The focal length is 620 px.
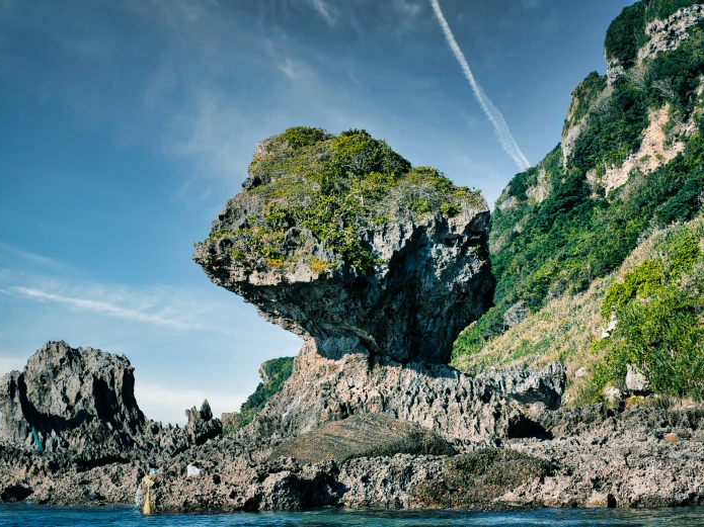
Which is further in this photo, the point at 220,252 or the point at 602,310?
the point at 602,310

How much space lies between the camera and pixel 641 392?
109 feet

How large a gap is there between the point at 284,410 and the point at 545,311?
149 ft

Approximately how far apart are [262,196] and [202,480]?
12.1m

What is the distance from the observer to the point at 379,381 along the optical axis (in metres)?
22.7

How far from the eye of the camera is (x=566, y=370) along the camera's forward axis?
143 ft

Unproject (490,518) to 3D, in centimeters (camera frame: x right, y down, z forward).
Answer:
(248, 455, 1111)

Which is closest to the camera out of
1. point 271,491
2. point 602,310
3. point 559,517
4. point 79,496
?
point 559,517

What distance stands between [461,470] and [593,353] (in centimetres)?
3226

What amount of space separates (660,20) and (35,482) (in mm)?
81716

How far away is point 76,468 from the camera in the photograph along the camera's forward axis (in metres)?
20.6

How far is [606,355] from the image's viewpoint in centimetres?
3802

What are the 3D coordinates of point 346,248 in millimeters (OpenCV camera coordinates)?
(-164, -501, 20550)

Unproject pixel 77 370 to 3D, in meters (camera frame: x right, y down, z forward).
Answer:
(-11.75, 4.60, 26.86)

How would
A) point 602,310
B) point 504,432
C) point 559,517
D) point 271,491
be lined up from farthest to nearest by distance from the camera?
1. point 602,310
2. point 504,432
3. point 271,491
4. point 559,517

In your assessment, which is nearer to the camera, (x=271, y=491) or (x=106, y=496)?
(x=271, y=491)

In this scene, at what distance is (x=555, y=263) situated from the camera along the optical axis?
70.1 m

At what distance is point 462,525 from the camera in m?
10.3

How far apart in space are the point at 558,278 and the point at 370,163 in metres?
46.6

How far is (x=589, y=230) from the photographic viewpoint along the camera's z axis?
73.1 metres

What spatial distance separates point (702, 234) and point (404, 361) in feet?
100

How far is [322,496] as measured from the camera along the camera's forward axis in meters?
14.0

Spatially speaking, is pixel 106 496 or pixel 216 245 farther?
pixel 216 245
